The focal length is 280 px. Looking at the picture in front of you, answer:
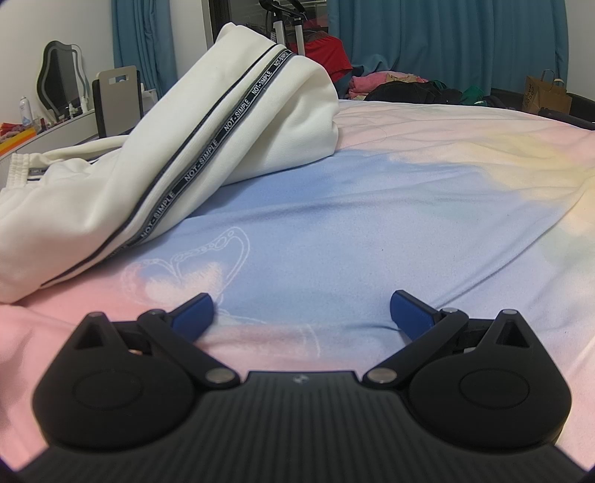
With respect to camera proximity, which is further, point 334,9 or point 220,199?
point 334,9

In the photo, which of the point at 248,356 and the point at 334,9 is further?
the point at 334,9

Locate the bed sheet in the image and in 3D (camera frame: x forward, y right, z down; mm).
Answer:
[372,208], at (203, 51, -21)

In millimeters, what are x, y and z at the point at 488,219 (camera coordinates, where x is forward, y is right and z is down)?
(184, 146, -13)

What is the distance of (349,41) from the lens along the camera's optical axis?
1.326 meters

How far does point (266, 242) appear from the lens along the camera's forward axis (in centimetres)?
18.3

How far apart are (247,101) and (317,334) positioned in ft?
0.673

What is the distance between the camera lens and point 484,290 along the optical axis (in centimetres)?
13.5

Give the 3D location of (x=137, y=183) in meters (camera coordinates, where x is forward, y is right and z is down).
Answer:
(0.168, -0.118, -0.037)

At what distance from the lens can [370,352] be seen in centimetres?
11.7

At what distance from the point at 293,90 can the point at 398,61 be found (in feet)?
5.041

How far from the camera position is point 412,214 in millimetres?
193

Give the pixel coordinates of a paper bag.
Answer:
(547, 95)

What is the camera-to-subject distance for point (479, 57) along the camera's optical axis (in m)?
1.208

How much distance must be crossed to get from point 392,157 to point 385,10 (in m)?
1.574

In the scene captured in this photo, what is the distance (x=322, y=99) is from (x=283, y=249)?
20.5 cm

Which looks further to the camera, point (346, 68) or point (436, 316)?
point (346, 68)

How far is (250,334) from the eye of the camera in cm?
13.1

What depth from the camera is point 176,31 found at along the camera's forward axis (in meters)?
1.520
